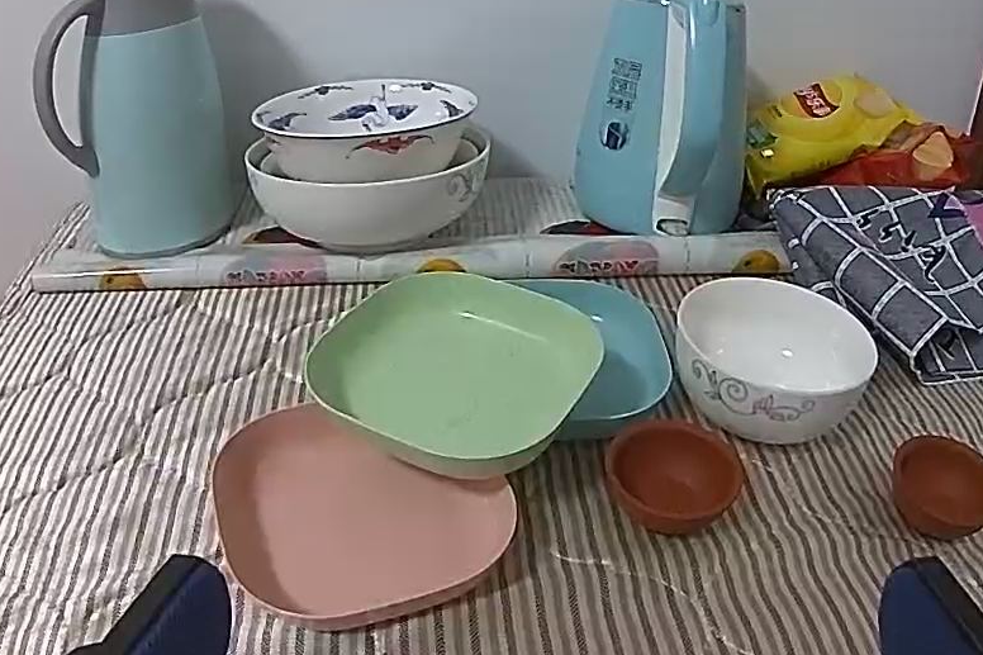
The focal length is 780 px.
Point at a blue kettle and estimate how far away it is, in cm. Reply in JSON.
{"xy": [665, 114], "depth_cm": 57.1}
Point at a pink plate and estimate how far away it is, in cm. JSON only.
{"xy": [333, 532], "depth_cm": 37.1}
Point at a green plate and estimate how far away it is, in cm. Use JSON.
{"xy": [460, 371], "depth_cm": 42.9}
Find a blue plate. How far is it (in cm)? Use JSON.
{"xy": [636, 371], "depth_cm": 48.4}
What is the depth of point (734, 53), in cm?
57.4
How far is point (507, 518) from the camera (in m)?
0.362
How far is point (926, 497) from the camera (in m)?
0.412
